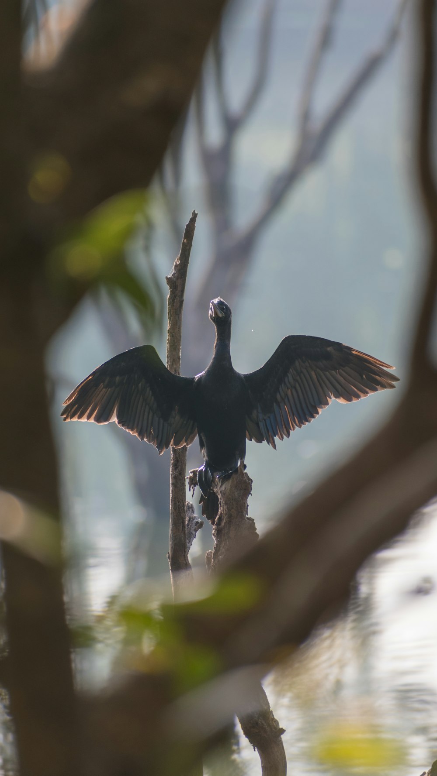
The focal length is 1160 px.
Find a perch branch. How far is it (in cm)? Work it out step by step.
Position in the image: (181, 452)
Opposite edges: (175, 595), (193, 210)
Apparent size = √((193 − 175)² + (595 − 210)²) = 385 px
True size ≈ 95.8 cm
Depth = focal length × true size / apparent size = 1160 × 95.8 / 385 = 288.6 cm
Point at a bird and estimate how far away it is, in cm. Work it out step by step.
Position in the image: (225, 396)
Opposite edges: (61, 415), (397, 378)
Apparent size = √((397 − 61)² + (415 − 378)²) = 338 px
True size ≈ 87.9 cm
Depth = focal length × true size / apparent size = 1160 × 87.9 / 338 = 301.7 cm
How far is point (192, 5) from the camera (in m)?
1.337
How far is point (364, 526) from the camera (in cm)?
129.5
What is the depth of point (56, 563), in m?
1.292
